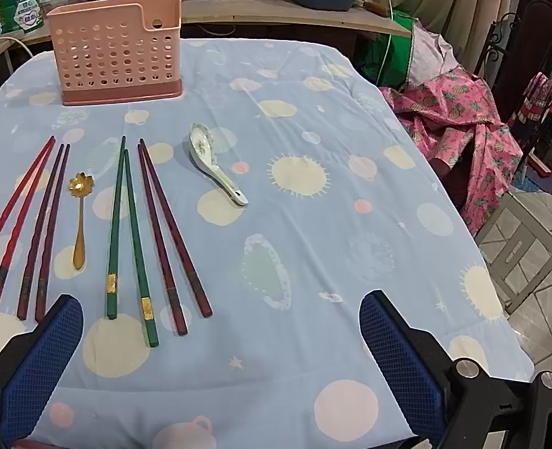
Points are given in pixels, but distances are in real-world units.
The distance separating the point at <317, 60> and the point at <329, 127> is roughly 24.6 cm.
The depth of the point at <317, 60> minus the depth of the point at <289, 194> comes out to 25.7 cm.
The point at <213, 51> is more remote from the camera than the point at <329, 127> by 14.6 cm.
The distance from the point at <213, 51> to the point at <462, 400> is 65.8 cm.
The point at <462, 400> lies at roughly 6.4 cm from the camera.
